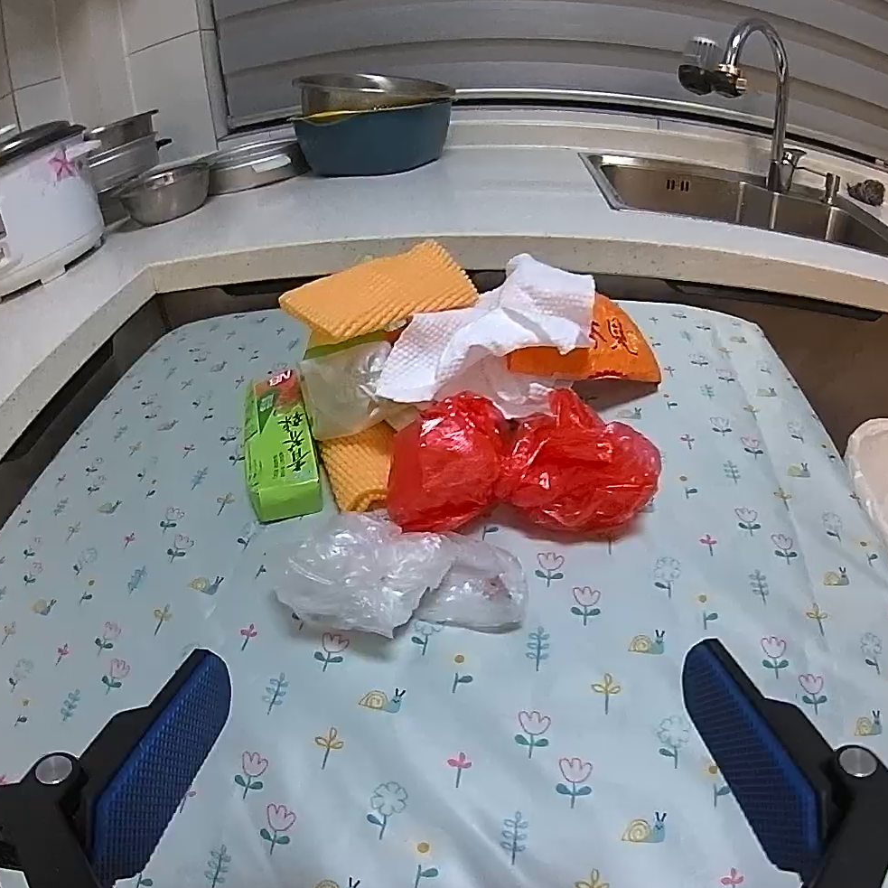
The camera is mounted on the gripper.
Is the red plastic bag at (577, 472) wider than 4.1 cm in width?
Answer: yes
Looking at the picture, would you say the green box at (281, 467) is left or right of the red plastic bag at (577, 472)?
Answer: left
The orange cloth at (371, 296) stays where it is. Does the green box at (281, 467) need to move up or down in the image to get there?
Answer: up
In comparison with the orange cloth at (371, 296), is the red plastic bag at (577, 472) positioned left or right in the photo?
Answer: right
